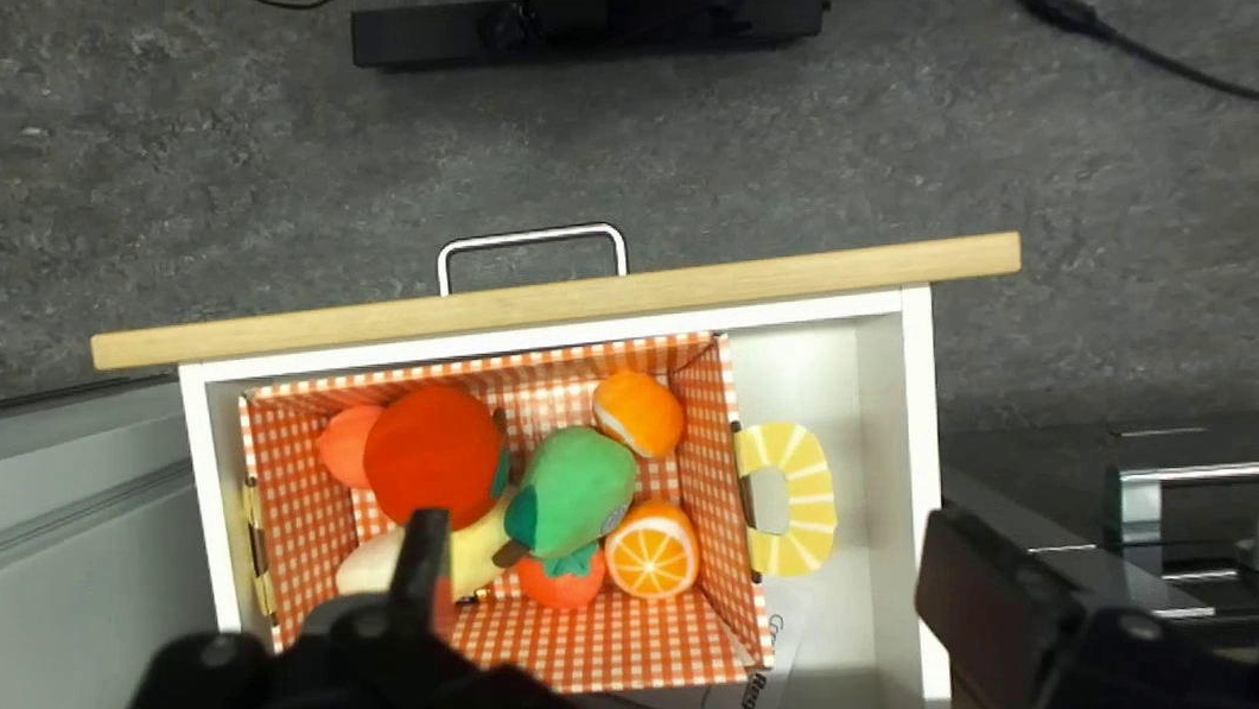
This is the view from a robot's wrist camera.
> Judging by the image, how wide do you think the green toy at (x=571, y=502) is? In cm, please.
I'd say 6.0 cm.
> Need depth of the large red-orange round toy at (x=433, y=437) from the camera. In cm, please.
Somewhere near 46.1 cm.
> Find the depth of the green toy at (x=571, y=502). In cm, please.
It's about 48.3 cm away.
